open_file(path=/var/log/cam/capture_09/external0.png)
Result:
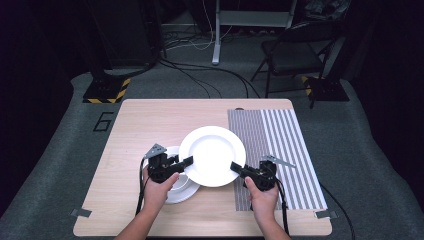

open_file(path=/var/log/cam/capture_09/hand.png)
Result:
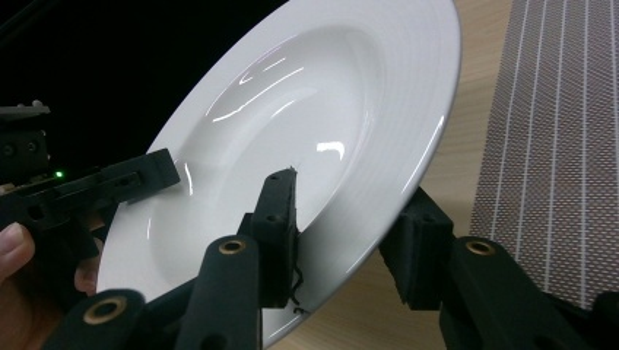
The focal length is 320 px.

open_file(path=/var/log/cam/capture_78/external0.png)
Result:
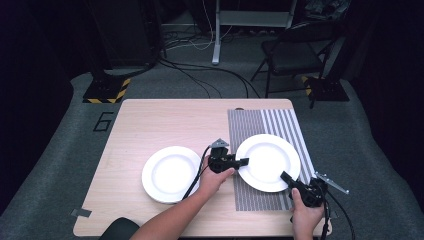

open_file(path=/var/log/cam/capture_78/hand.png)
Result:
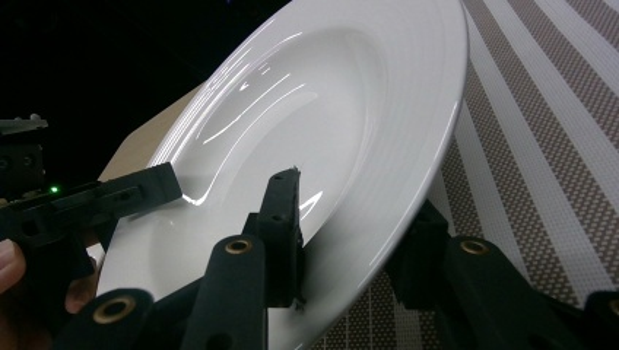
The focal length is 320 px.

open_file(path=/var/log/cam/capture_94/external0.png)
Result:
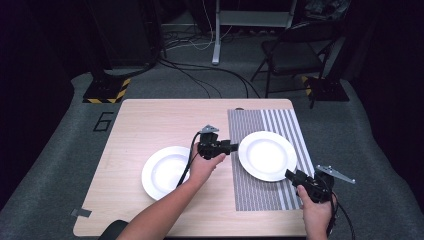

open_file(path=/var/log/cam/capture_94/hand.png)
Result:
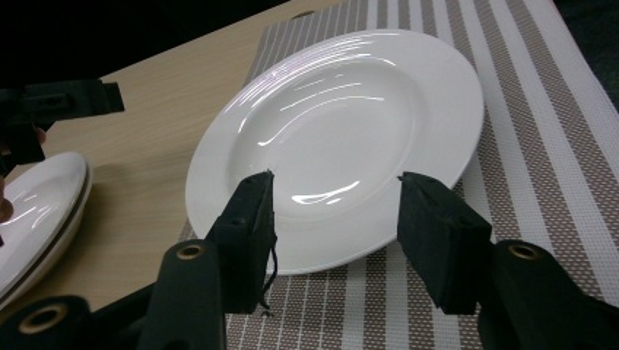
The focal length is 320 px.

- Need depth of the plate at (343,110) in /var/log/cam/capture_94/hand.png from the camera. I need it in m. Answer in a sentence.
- The z-distance from the camera to the plate at (343,110) in /var/log/cam/capture_94/hand.png is 0.267 metres.
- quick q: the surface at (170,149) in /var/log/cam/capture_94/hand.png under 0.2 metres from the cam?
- Nope
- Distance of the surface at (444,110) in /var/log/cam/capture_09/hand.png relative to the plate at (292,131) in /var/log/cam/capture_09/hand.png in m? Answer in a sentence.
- As the crow flies, the plate at (292,131) in /var/log/cam/capture_09/hand.png to the surface at (444,110) in /var/log/cam/capture_09/hand.png is 0.120 metres.
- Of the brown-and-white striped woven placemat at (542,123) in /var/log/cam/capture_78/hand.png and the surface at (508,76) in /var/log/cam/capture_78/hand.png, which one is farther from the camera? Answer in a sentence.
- Of the two, the surface at (508,76) in /var/log/cam/capture_78/hand.png and the brown-and-white striped woven placemat at (542,123) in /var/log/cam/capture_78/hand.png, the farther is the surface at (508,76) in /var/log/cam/capture_78/hand.png.
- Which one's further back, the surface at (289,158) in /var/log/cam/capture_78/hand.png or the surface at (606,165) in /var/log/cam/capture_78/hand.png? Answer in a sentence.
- Of the surface at (289,158) in /var/log/cam/capture_78/hand.png and the surface at (606,165) in /var/log/cam/capture_78/hand.png, the one sitting further away is the surface at (289,158) in /var/log/cam/capture_78/hand.png.
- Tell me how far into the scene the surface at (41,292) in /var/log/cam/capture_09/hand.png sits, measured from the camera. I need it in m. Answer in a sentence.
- The estimated depth of the surface at (41,292) in /var/log/cam/capture_09/hand.png from the camera is 0.200 metres.
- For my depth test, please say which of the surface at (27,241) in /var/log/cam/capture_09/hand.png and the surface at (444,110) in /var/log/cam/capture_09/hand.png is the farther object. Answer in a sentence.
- Comparing how far the surface at (27,241) in /var/log/cam/capture_09/hand.png and the surface at (444,110) in /var/log/cam/capture_09/hand.png are from the camera, the farther is the surface at (27,241) in /var/log/cam/capture_09/hand.png.
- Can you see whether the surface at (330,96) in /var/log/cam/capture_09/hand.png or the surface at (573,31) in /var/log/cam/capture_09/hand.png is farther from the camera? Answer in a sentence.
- Of the surface at (330,96) in /var/log/cam/capture_09/hand.png and the surface at (573,31) in /var/log/cam/capture_09/hand.png, the camera is farther from the surface at (573,31) in /var/log/cam/capture_09/hand.png.
